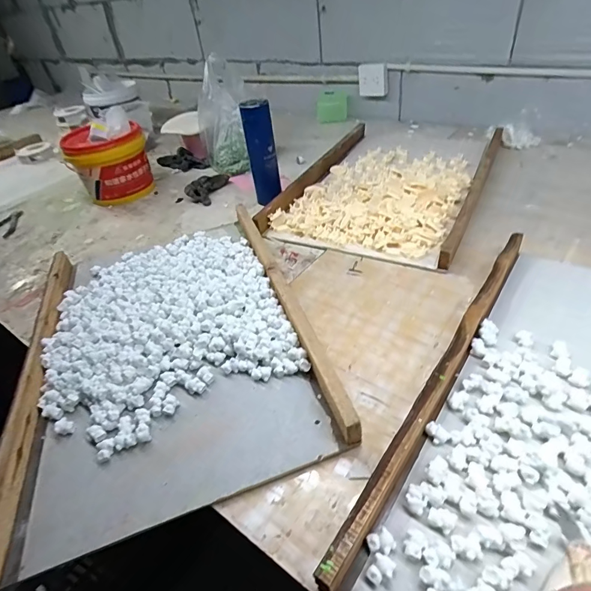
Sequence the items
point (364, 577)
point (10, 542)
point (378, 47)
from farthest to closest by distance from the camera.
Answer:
point (378, 47)
point (10, 542)
point (364, 577)

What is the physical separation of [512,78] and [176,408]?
1.18 meters

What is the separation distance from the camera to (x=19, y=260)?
0.87 metres

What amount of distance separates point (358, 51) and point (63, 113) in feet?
3.62

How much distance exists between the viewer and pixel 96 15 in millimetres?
2230

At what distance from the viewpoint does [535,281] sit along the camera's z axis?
60.5 centimetres

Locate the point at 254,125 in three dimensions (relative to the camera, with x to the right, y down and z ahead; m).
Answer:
(-0.088, -0.364, 0.839)

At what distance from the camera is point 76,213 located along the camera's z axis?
1004 millimetres

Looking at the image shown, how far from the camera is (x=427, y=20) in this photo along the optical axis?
108.9 centimetres

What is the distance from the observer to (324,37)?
1309 millimetres

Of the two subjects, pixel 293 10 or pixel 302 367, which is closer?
pixel 302 367

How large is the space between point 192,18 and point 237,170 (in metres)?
1.02

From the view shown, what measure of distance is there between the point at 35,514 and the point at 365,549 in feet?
1.15

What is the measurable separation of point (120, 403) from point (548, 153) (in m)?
1.08

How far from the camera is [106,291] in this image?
67.6 cm

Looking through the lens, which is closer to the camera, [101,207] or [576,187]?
[576,187]

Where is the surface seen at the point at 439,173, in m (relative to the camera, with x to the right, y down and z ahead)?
(0.338, -0.287, 0.920)

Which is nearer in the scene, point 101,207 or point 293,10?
point 101,207

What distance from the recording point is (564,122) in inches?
39.41

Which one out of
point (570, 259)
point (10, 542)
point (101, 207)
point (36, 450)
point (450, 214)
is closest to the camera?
point (10, 542)

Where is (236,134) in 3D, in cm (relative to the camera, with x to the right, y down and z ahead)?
(-17.1, -47.1, 114.3)

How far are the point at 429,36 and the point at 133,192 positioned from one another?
93.2cm

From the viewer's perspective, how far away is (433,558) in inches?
13.72
